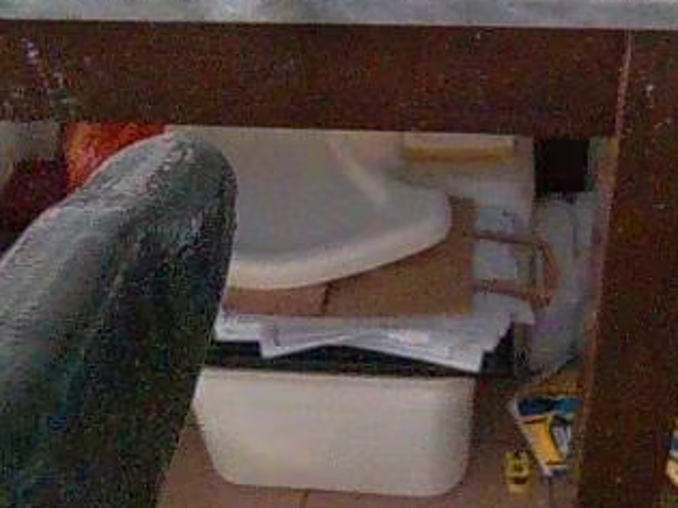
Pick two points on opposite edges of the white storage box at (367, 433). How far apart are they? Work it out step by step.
Actual size: about 29.1 cm
Edge pixels: (202, 427), (470, 438)
Size in the image = sqrt((470 - 202)^2 + (438 - 427)^2) = 268 px
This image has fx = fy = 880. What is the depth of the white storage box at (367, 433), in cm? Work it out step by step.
Depth = focal length * actual size / size in the image = 880 * 29.1 / 268 = 95.6 cm
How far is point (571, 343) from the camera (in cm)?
93.9
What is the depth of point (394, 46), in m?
0.439
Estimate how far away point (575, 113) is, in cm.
45.9
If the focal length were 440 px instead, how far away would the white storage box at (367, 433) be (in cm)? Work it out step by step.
Depth = focal length * actual size / size in the image = 440 * 29.1 / 268 = 47.8 cm
